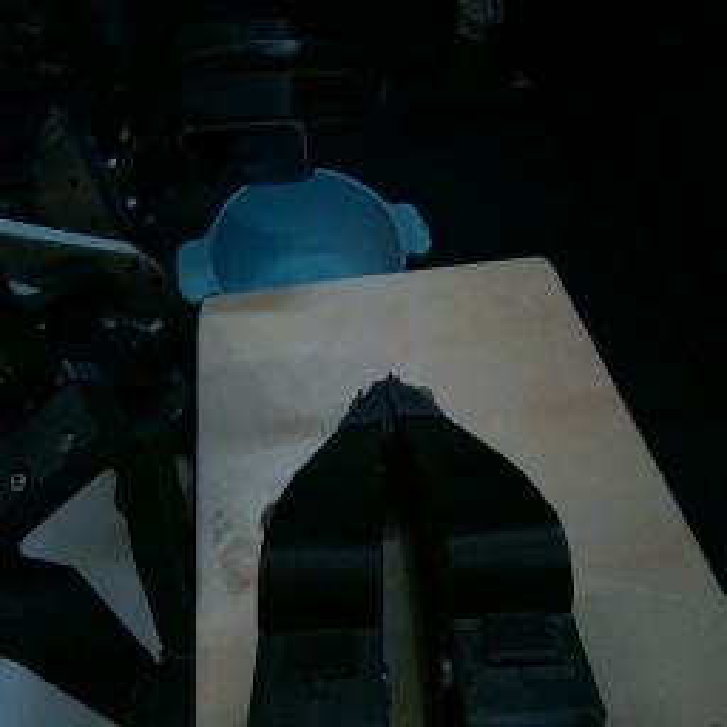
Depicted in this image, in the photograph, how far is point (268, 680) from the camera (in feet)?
0.222

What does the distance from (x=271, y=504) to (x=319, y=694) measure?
0.215ft

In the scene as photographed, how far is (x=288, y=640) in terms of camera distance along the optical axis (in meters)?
0.071

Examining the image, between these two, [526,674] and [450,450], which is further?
[450,450]

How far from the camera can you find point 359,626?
72 mm

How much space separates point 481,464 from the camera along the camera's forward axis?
0.094 meters

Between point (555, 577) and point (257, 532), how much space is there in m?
0.081

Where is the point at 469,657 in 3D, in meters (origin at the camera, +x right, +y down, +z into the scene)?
(0.017, 0.034, 0.069)

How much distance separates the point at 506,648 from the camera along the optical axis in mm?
70

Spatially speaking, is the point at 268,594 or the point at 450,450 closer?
the point at 268,594

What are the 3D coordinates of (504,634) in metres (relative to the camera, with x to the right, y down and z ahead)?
(0.023, 0.032, 0.071)

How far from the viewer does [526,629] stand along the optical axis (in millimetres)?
71

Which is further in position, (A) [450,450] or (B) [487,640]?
(A) [450,450]

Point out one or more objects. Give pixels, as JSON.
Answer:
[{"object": "round bowl", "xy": [299, 237]}, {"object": "flat board", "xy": [396, 356]}]

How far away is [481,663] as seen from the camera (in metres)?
0.068

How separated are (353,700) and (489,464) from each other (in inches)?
1.78

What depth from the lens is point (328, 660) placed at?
0.227 feet
